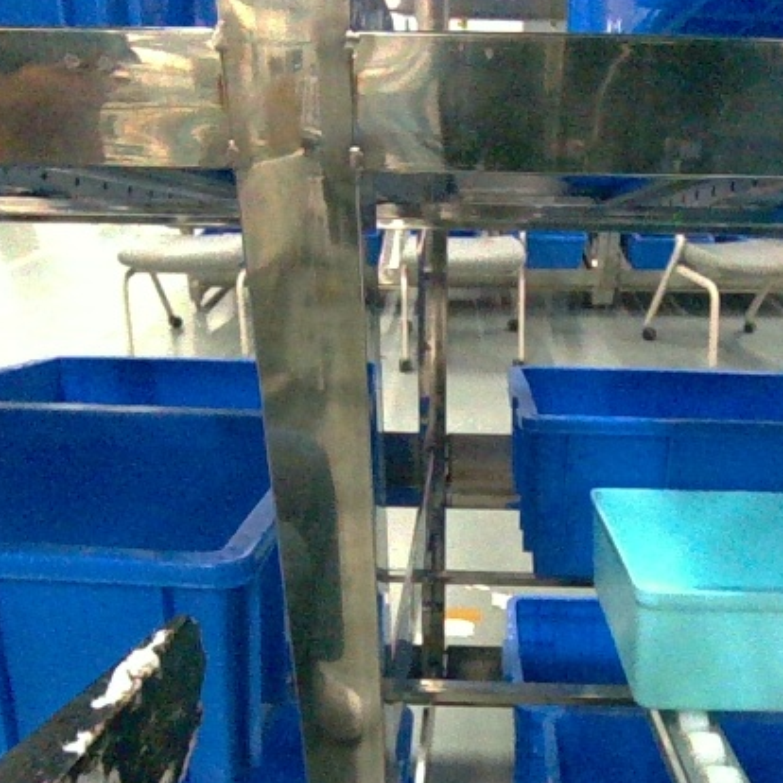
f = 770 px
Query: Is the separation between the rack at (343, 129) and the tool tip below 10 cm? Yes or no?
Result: No
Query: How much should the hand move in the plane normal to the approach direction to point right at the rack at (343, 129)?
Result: 4.0 cm left, 4.1 cm up
